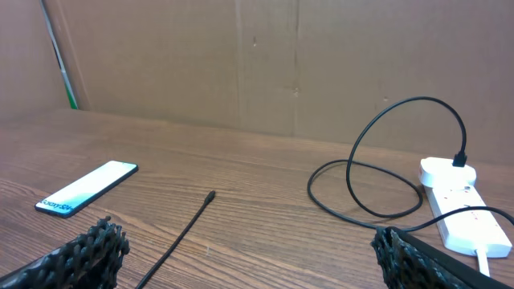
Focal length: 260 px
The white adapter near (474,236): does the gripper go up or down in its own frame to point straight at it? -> down
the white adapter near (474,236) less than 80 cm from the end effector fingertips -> yes
